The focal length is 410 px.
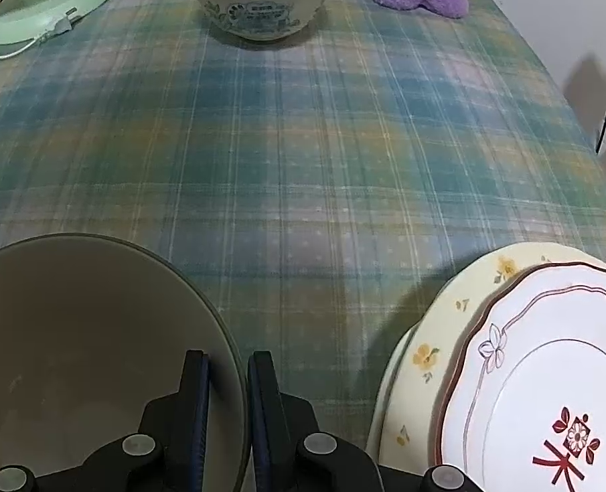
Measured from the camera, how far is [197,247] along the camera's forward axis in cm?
22.4

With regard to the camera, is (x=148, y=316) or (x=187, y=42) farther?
(x=187, y=42)

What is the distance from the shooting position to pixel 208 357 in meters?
0.110

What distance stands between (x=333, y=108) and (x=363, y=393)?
0.659 ft

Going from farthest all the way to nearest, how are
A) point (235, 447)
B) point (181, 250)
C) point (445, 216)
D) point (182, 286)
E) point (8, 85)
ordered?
point (8, 85), point (445, 216), point (181, 250), point (182, 286), point (235, 447)

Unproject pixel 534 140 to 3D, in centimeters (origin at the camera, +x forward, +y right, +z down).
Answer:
(30.7, 20.2, -8.9)

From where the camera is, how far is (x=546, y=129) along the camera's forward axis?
32.0cm

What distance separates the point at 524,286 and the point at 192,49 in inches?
12.39

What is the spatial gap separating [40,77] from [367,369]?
14.22 inches

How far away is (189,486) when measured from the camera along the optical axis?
0.214 feet

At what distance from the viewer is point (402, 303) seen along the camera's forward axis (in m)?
0.219

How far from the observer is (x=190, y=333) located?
0.393 feet

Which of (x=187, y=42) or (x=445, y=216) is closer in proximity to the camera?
(x=445, y=216)

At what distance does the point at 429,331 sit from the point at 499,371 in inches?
1.57

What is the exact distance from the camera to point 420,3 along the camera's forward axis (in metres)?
0.397

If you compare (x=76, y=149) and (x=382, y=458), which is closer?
(x=382, y=458)

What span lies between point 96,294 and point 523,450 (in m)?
0.197

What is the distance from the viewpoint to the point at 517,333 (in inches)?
6.61

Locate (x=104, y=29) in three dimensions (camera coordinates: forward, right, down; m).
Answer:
(0.344, -0.191, -0.226)

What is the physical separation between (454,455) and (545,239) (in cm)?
18.1

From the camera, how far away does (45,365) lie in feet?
0.435

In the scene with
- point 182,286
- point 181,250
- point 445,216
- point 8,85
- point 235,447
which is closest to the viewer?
point 235,447

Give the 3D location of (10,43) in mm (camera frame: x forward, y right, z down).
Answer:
(335, -314, -237)
